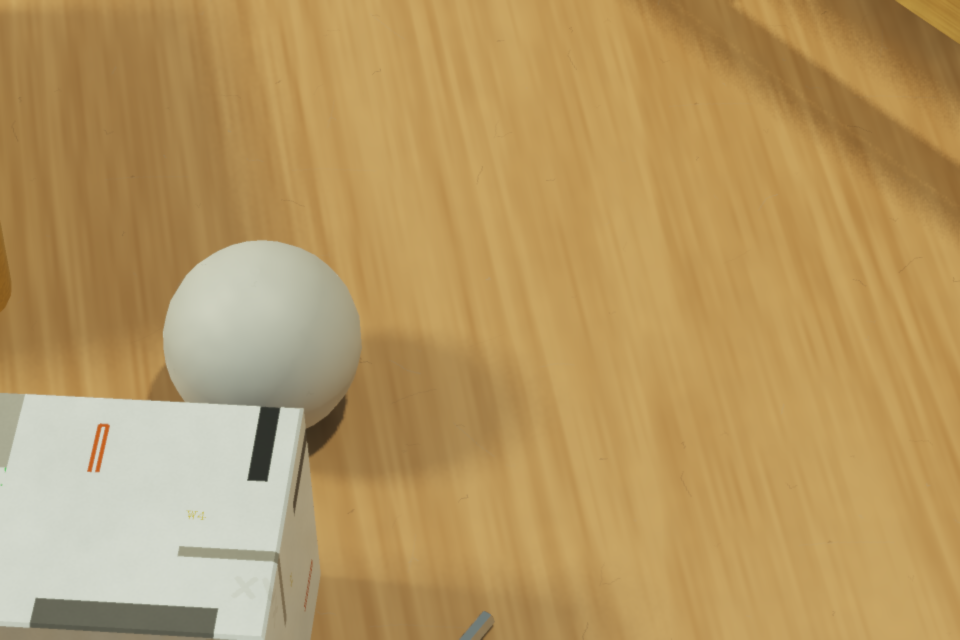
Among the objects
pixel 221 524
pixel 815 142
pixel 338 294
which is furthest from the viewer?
pixel 815 142

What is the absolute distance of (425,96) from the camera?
0.913 meters

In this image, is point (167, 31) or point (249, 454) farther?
point (167, 31)

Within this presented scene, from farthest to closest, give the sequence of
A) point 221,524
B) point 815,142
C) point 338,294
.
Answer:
point 815,142 → point 338,294 → point 221,524

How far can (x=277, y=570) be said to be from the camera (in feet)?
2.329

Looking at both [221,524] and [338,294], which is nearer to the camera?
[221,524]

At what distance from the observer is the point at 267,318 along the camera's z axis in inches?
30.94

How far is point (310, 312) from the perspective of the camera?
0.790 metres

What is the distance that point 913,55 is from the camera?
92.0 cm

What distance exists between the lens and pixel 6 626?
2.293 feet

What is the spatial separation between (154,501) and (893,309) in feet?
0.778

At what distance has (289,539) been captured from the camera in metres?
0.728

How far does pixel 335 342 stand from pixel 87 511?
101 millimetres

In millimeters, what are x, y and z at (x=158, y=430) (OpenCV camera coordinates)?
(-78, 27, 737)

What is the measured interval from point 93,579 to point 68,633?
15 mm

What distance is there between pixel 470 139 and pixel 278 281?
12.8 centimetres

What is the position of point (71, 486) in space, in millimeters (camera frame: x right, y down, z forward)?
(-98, 40, 726)

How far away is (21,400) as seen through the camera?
0.744m

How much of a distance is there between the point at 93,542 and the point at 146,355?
5.42 inches

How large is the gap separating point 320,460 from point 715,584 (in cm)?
11.3

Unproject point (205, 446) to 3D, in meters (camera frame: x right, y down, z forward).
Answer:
(-0.067, 0.031, 0.733)

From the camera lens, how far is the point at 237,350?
2.578ft
